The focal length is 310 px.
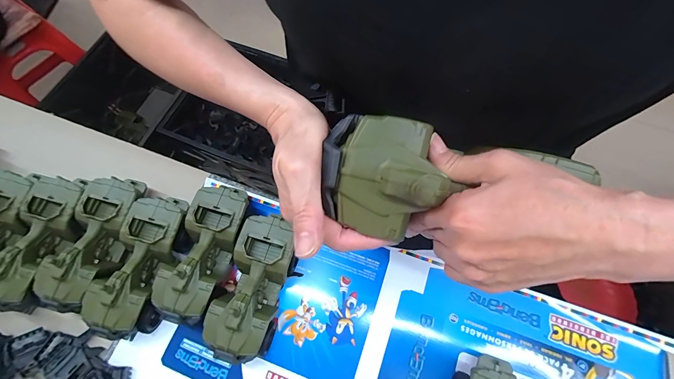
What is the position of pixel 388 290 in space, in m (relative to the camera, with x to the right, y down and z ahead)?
(0.076, 0.149, 0.460)

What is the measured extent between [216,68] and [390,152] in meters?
0.152

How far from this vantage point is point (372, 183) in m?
0.200

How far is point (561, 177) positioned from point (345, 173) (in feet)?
0.401

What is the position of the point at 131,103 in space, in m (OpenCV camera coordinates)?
(-0.874, -0.367, 1.330)

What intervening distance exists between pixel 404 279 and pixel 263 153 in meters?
0.764

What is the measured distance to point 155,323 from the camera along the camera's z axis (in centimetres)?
43.1

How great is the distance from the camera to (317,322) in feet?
1.459

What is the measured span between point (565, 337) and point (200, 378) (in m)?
0.504

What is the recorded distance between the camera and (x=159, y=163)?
1.196m

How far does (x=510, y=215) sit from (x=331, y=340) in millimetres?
346

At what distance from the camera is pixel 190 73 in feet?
0.850

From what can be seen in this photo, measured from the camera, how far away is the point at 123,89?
1274mm

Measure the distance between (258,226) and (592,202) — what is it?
365 millimetres

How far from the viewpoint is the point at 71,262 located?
0.405 meters

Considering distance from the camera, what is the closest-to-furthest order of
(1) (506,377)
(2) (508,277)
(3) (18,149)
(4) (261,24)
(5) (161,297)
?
(2) (508,277) → (1) (506,377) → (5) (161,297) → (4) (261,24) → (3) (18,149)

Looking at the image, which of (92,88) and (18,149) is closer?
(18,149)

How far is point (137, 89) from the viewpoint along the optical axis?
1327 millimetres

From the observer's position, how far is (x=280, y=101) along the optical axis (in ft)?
0.749

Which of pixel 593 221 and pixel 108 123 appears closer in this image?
pixel 593 221

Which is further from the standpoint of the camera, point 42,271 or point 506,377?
point 42,271

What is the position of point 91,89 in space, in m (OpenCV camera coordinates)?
(-0.910, -0.373, 1.158)

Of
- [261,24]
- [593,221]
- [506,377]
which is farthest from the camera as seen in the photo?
[261,24]
